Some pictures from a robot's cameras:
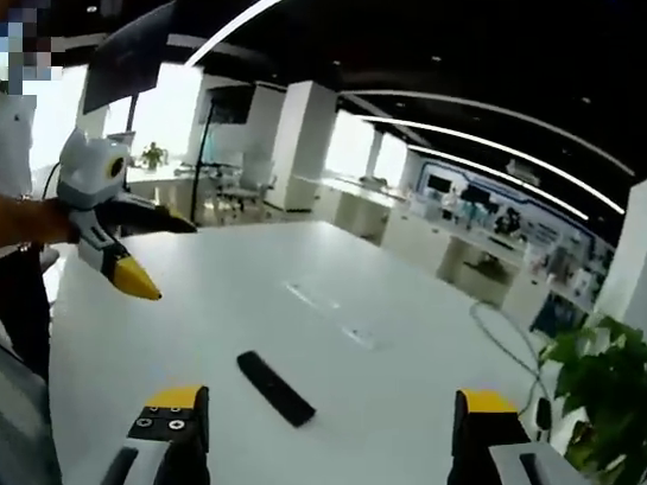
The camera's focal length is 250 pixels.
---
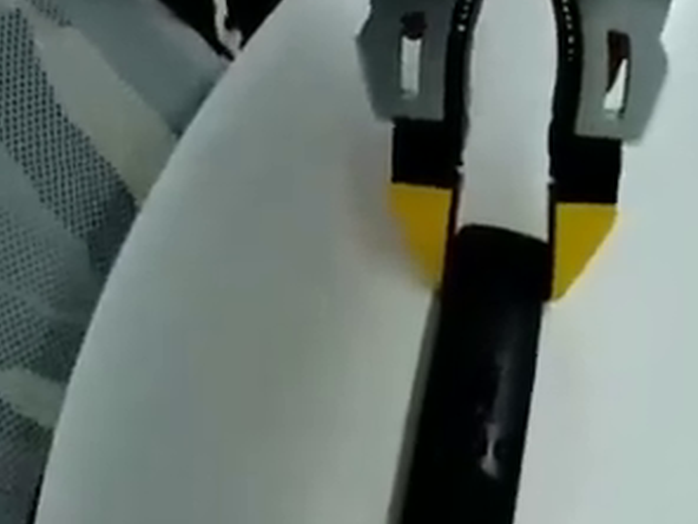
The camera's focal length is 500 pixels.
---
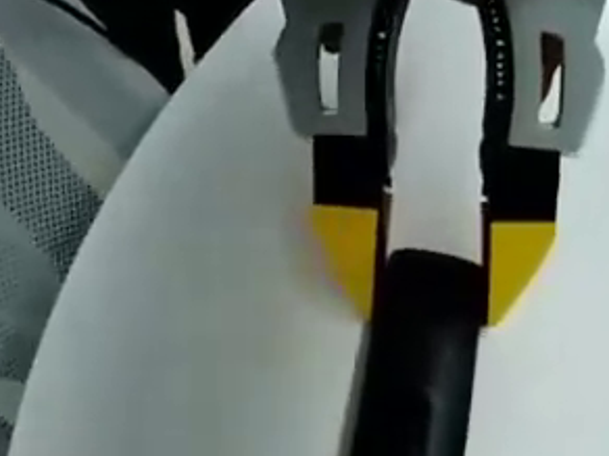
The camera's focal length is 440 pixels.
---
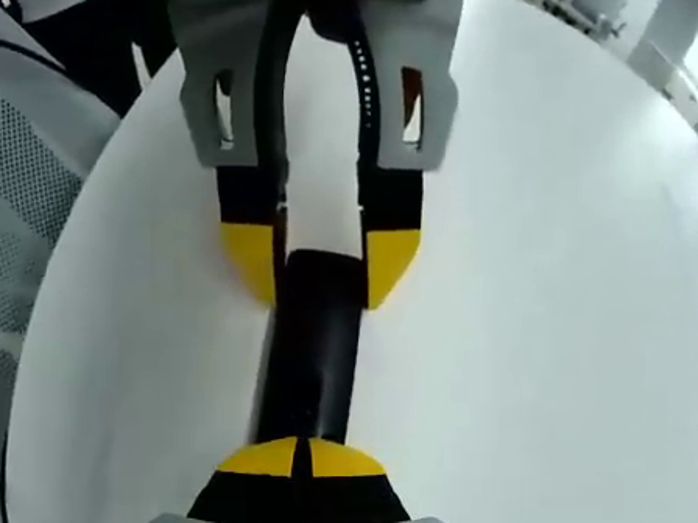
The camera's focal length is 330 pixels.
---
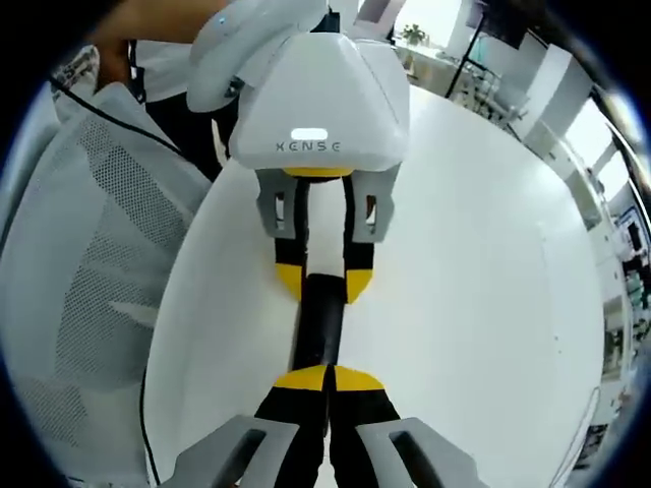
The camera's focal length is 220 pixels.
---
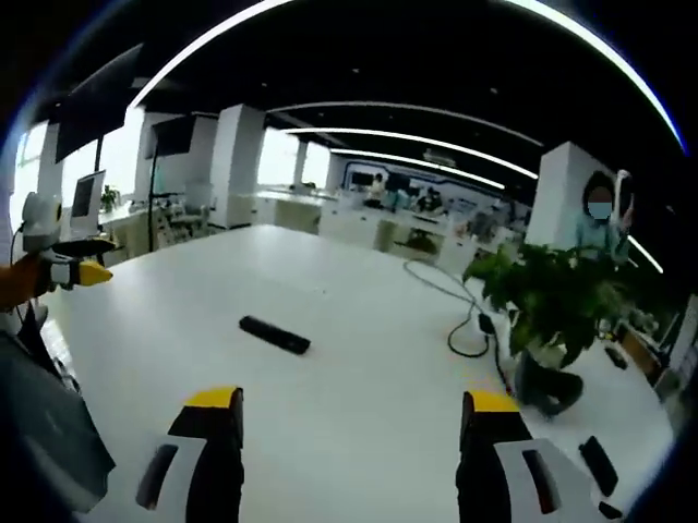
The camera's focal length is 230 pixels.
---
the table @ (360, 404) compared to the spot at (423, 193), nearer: table @ (360, 404)
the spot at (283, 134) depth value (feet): 14.1
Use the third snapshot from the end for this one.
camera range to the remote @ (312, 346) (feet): 0.5
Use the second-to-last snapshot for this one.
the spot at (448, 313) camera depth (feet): 0.7
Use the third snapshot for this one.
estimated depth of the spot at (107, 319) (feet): 0.6
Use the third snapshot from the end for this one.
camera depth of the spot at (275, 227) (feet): 0.4
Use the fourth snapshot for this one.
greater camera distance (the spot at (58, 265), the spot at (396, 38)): spot at (58, 265)
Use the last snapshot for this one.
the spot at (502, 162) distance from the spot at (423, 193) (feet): 6.4
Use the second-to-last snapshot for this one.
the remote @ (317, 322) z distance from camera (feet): 0.6
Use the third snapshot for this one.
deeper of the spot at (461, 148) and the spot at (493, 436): spot at (461, 148)
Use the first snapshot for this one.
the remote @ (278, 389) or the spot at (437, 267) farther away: spot at (437, 267)
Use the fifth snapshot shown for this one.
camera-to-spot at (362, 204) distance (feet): 0.5
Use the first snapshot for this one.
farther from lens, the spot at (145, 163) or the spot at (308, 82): spot at (308, 82)
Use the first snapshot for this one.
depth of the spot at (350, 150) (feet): 16.4
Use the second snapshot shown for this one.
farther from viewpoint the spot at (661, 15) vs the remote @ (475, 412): remote @ (475, 412)
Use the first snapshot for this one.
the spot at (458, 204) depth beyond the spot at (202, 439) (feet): 14.9
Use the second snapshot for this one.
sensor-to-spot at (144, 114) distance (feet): 0.8
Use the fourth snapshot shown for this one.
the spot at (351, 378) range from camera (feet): 0.5
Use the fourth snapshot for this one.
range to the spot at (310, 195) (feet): 0.6
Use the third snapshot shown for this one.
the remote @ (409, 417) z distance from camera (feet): 0.4
